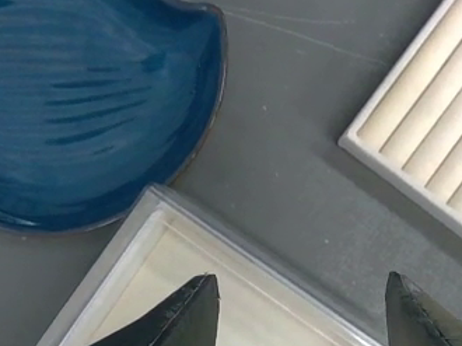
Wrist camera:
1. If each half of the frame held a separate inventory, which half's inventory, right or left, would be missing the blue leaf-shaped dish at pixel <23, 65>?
Right.
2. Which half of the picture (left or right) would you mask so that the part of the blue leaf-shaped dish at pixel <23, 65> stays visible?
Right.
